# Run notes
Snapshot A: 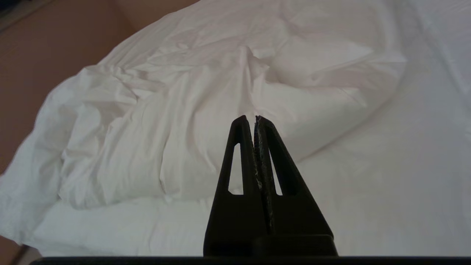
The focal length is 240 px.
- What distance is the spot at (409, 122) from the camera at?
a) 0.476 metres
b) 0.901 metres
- a)
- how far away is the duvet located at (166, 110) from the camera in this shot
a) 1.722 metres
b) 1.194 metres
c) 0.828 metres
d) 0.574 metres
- d)
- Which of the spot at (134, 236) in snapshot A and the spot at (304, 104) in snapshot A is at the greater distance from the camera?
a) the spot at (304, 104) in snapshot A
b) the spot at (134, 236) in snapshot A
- b)
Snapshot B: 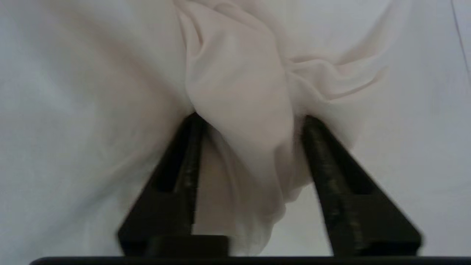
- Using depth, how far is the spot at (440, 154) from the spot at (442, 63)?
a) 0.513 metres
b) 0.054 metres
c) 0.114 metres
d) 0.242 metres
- b)
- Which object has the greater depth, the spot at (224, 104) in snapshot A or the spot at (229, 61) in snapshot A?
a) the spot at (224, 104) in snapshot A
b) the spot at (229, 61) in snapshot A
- b)
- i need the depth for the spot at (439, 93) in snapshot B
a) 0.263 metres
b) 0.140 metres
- b)
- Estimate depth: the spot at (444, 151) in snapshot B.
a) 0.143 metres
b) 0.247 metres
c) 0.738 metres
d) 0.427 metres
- a)
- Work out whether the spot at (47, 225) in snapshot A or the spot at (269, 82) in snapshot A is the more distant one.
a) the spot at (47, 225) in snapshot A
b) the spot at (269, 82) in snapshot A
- a)
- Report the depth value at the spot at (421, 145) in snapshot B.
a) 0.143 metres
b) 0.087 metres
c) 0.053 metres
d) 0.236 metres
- a)
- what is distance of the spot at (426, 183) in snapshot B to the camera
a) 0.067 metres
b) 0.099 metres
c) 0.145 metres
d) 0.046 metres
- c)
